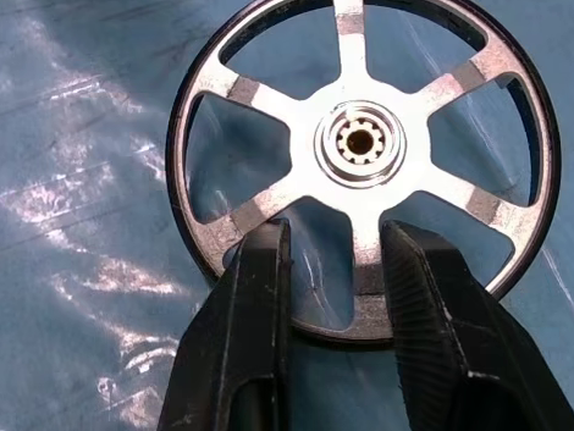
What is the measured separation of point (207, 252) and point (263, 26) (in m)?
0.051

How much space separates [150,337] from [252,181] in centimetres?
4.7

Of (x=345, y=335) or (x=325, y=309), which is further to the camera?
(x=325, y=309)

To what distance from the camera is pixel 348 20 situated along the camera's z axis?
0.102m

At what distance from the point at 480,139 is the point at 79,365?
0.420 ft

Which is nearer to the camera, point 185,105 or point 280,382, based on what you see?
point 280,382

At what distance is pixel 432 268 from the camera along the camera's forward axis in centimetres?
7.7

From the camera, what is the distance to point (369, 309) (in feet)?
0.319

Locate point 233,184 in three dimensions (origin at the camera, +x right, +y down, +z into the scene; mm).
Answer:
(-14, -8, 130)

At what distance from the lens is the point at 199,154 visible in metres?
0.133

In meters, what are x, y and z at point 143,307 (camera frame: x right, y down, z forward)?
(-0.034, 0.022, 0.115)

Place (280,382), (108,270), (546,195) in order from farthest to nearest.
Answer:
(108,270), (546,195), (280,382)

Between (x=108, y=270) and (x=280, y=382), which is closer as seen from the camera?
(x=280, y=382)

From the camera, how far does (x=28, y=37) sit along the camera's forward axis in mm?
140

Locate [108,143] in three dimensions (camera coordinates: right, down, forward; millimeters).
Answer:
(-49, -20, 130)

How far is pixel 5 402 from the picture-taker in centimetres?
10.3

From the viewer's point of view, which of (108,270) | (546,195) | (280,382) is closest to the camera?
(280,382)

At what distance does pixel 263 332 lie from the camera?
0.066 m

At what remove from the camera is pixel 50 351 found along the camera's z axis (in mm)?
108

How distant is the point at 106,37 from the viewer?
0.143m

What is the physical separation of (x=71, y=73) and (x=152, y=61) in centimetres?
2.3

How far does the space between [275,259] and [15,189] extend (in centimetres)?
8.0
